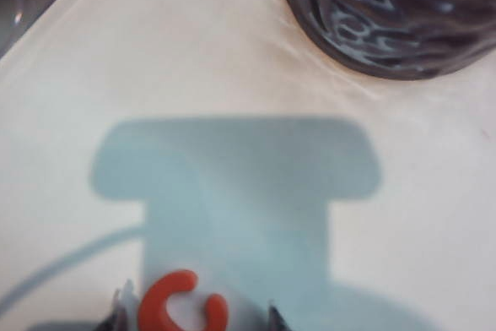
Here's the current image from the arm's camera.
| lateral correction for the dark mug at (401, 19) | right |
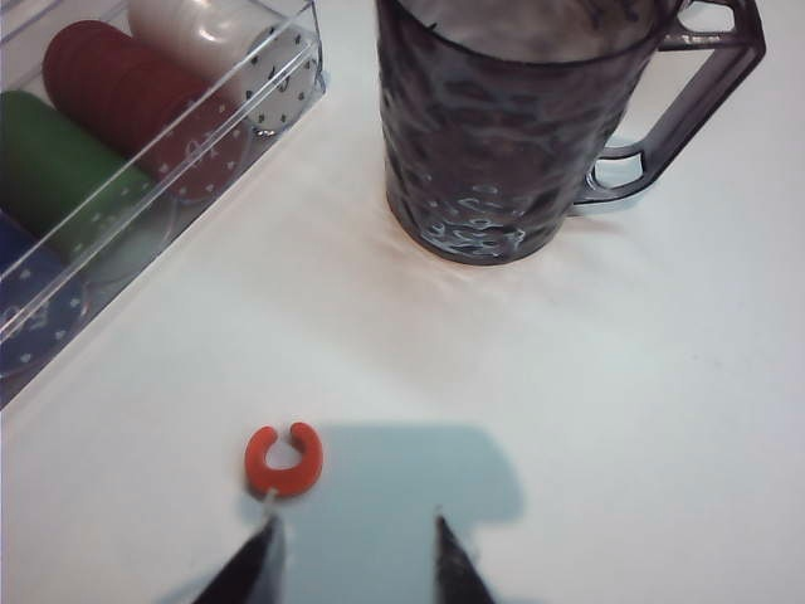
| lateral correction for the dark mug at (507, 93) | right |
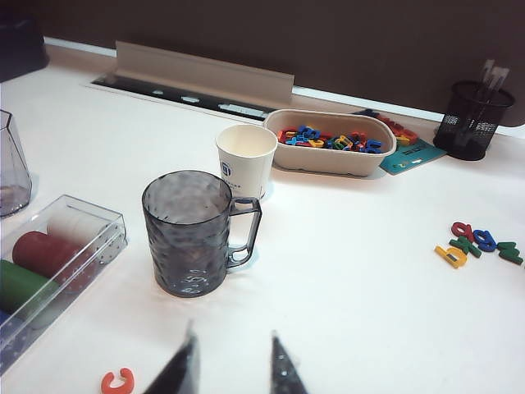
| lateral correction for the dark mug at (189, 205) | left |
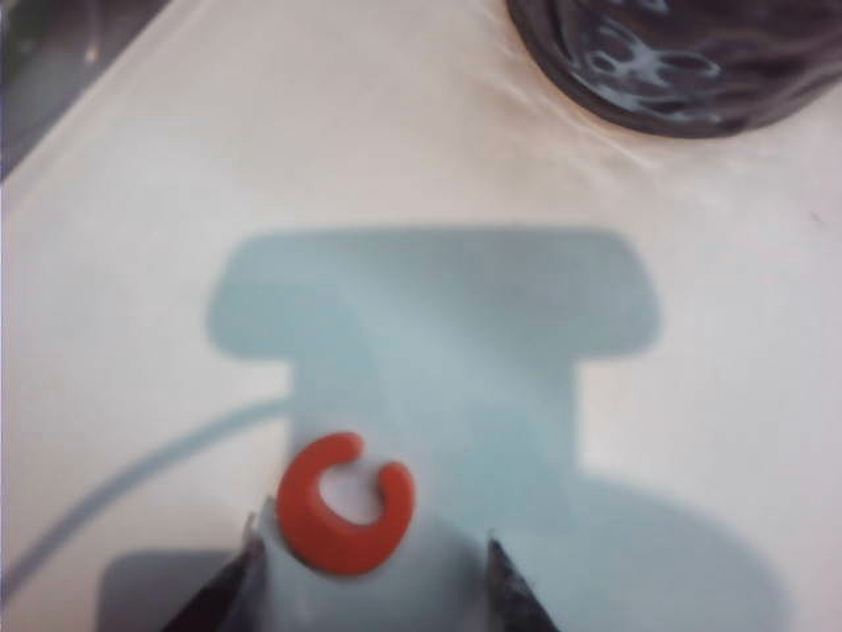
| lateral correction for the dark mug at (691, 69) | right |
